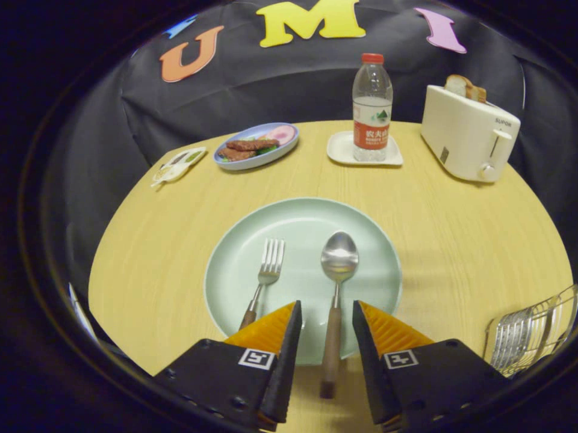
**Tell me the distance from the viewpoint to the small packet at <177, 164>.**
48.8 centimetres

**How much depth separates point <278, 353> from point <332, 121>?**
42.1 centimetres

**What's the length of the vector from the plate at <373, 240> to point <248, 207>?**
19.9 centimetres

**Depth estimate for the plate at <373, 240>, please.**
20.1 centimetres

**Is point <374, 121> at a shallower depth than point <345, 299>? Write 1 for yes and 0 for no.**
0

